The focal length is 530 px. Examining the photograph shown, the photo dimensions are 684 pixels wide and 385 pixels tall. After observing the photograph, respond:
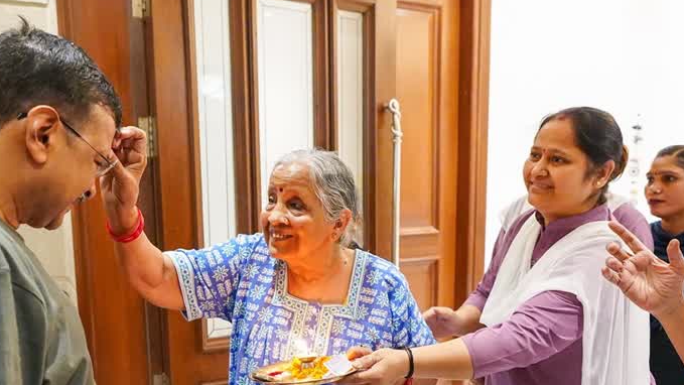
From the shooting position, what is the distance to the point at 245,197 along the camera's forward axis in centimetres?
217

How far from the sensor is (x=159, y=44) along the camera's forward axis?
1.96 m

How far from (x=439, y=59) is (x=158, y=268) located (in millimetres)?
2258

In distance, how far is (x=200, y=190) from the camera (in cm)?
207

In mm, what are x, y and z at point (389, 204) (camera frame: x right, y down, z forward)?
(216, 57, 2381)

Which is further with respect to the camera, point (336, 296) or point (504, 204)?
point (504, 204)

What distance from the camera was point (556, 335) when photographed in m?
1.20

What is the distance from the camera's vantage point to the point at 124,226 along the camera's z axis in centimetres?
125

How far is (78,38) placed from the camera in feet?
6.20

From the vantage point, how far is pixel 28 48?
2.39 feet

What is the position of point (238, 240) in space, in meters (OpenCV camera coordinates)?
(-0.27, 0.13, 1.37)

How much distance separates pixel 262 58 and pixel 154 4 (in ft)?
1.44

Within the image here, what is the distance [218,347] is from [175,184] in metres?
0.67

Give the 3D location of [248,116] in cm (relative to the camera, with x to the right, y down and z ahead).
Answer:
(-37, -30, 214)

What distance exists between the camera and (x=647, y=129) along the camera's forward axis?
11.5 feet

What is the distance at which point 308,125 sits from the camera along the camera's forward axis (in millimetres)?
2296

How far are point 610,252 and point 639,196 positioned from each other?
2.75 metres

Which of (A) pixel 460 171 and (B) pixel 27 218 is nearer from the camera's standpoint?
(B) pixel 27 218

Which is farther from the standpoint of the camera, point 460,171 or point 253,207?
point 460,171

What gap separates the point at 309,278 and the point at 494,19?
2.39m

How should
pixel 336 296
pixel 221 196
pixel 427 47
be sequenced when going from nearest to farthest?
pixel 336 296
pixel 221 196
pixel 427 47

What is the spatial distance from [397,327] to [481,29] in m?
2.26

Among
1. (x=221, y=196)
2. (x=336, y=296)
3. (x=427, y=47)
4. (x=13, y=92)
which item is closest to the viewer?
(x=13, y=92)
